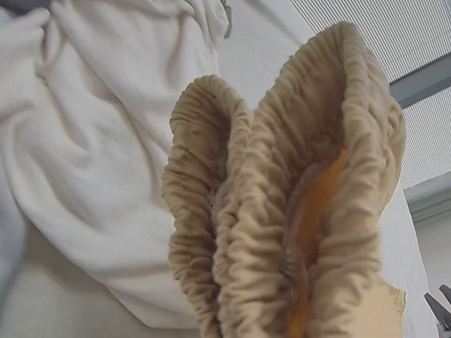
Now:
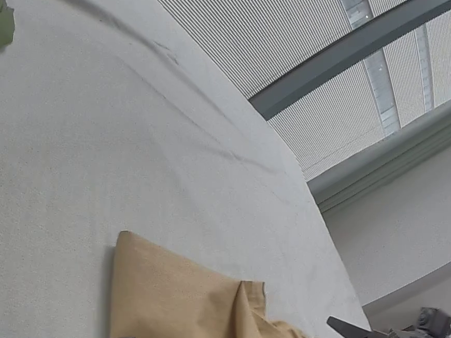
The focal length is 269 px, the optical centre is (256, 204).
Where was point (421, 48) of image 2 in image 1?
out of view
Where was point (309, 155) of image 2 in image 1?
[407, 165]
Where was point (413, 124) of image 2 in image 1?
out of view
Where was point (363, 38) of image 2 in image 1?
out of view
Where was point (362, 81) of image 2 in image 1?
out of view
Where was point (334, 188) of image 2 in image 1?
[427, 201]
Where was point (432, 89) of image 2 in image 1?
out of view
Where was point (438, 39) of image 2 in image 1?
out of view
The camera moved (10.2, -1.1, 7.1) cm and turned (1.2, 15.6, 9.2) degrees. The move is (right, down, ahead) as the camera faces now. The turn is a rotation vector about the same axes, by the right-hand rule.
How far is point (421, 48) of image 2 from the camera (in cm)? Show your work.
Match in image 1: out of view, so can't triangulate
Depth by eye ≈ 130.4 cm
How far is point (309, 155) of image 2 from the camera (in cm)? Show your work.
Match in image 1: (407, 165)
Lens distortion: too large to triangulate
Depth by eye ≈ 176.3 cm
